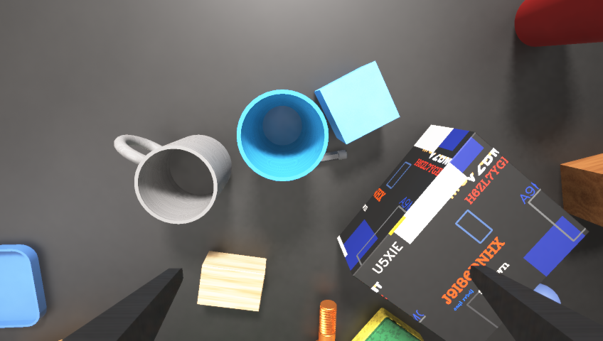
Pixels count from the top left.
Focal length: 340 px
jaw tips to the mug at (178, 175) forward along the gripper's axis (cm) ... 24.2
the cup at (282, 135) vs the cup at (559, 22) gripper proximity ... cup at (282, 135)
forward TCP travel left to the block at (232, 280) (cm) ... 20.8
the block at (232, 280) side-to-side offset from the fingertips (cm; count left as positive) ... 8.2
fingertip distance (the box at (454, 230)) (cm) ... 22.3
